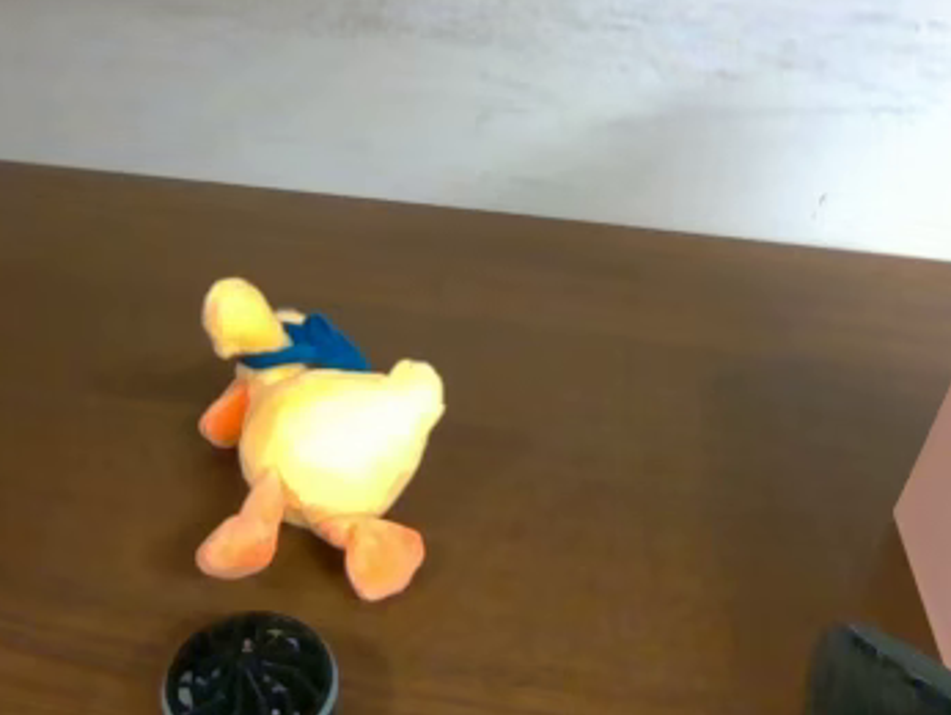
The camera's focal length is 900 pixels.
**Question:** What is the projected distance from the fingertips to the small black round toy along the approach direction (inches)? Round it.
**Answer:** About 5 in.

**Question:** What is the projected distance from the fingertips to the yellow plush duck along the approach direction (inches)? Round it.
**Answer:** About 8 in.

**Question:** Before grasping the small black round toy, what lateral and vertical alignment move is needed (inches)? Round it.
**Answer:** Jog 2 in to the left and 5 in down.

